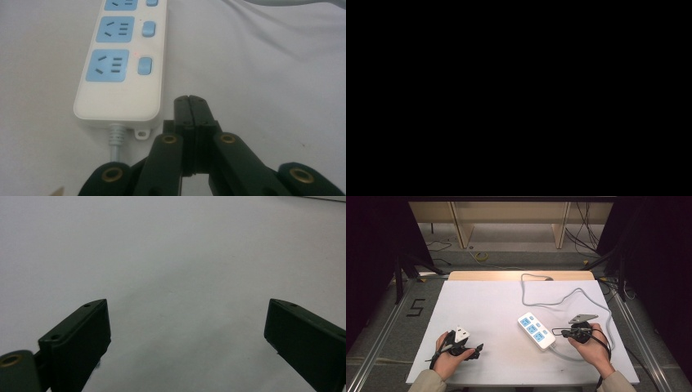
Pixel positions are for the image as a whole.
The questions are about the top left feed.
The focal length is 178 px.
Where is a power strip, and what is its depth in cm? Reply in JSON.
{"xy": [123, 61], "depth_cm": 15.8}
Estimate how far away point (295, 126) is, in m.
0.163
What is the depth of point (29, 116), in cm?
16.9
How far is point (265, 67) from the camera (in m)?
0.189
